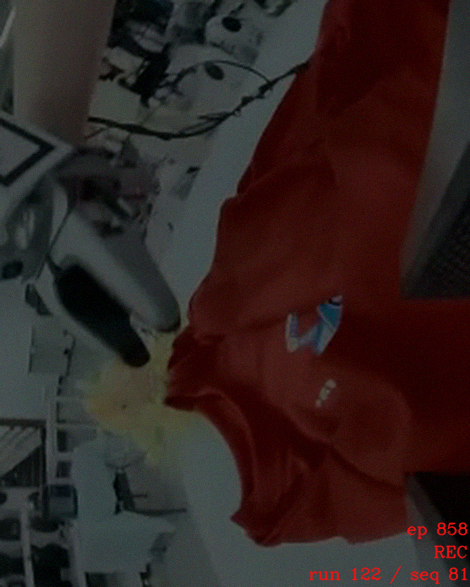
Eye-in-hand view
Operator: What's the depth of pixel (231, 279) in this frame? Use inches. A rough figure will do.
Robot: 12in
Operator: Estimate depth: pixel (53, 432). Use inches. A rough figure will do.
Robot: 109in
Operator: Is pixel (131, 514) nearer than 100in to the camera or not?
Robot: yes
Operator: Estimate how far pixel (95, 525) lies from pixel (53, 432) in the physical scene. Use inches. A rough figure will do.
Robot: 69in
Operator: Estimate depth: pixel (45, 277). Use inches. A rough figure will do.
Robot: 9in
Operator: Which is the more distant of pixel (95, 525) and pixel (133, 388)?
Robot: pixel (95, 525)
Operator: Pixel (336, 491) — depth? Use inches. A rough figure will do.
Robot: 7in
